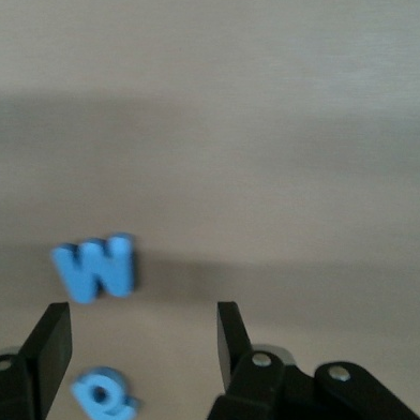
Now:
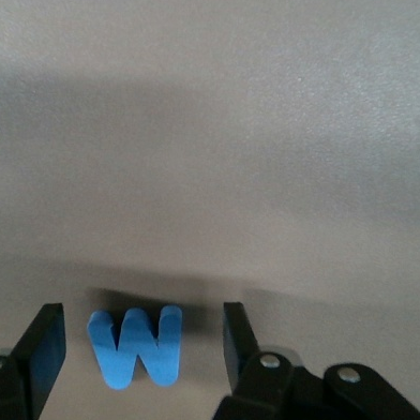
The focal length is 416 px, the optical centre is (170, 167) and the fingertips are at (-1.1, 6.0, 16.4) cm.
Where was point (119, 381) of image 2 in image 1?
[84, 298]
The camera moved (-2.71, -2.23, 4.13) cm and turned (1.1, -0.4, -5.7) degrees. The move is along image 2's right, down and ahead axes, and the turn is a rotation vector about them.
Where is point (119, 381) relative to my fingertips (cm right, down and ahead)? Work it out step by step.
Match in image 1: (84, 298)
Lens distortion: small
With the camera's turn undone = (84, 298) rotated by (-1.1, 0.4, 5.7) degrees = (73, 297)
Disparity in y = 297 − 381 = -84 px
Pixels from centre = 297 − 167 = 130 px
Depth = (focal length × move down − pixels from centre × move ahead) ÷ disparity = (416 × (-2.23) − 130 × 4.13) ÷ (-84) = (-927.68 − 536.9) ÷ (-84) = -1464.58 ÷ (-84) = 17.4 cm
Right of the camera = (x − centre x) × depth ÷ focal length = (119 − 170) × 17.4 ÷ 416 = -2.1 cm
Down from the camera = (y − centre y) × depth ÷ focal length = (381 − 167) × 17.4 ÷ 416 = 9.0 cm
Offset = (right, down, depth) − fingertips = (-2.1, 9.0, 17.4) − (-1.1, 6.0, 16.4) = (-1.0, 3.0, 1.0) cm
Between the fingers? no
